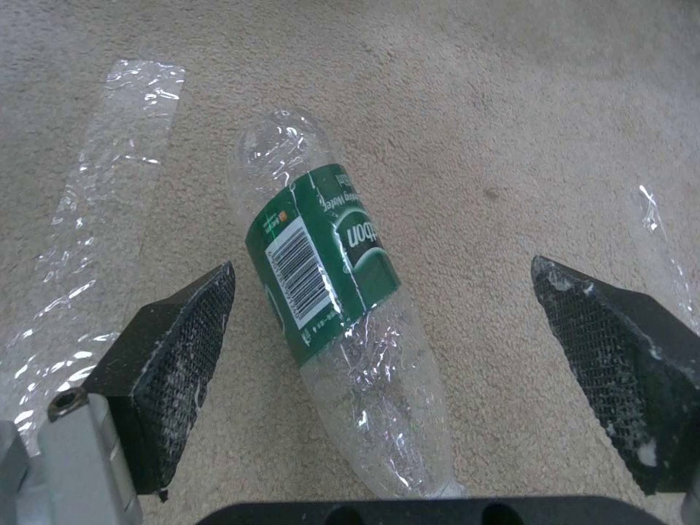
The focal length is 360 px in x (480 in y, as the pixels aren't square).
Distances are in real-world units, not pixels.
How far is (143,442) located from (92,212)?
7.06 inches

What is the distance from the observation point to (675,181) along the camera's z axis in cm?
34.6

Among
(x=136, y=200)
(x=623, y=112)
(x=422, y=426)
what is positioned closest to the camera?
(x=422, y=426)

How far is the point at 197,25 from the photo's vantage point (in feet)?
0.947

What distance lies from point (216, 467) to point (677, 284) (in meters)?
0.361

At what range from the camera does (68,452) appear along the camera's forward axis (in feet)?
0.206

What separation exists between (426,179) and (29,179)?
0.257 meters

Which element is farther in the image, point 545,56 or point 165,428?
point 545,56

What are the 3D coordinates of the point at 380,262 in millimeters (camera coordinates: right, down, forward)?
(14, -1, 165)

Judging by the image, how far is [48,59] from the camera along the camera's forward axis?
9.58 inches

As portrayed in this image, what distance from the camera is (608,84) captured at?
0.393 m

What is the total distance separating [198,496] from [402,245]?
0.163 metres

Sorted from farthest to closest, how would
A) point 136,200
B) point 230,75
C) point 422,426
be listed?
point 230,75
point 136,200
point 422,426

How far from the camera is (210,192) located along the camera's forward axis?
0.231m

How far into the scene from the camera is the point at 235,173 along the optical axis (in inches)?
6.60

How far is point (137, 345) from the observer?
8.2 cm

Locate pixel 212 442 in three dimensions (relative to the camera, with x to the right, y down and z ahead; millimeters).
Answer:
(-68, 67, 175)

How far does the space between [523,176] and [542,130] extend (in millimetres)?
60

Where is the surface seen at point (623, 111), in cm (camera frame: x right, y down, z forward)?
(29.4, -12.3, 37.8)

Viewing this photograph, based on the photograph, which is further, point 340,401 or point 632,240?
point 632,240

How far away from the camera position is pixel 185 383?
0.292 feet

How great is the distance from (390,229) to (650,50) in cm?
44.7

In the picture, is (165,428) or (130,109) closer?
(165,428)
